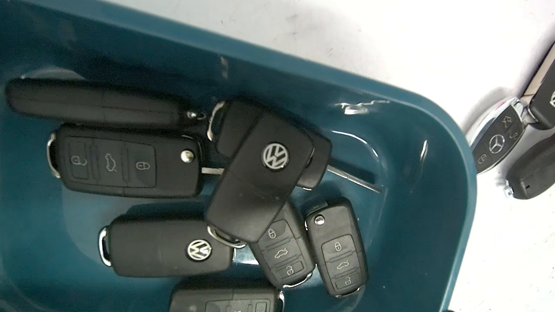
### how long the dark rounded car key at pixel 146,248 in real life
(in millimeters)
68 millimeters

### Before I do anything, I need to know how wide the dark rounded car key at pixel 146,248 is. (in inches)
1.2 inches

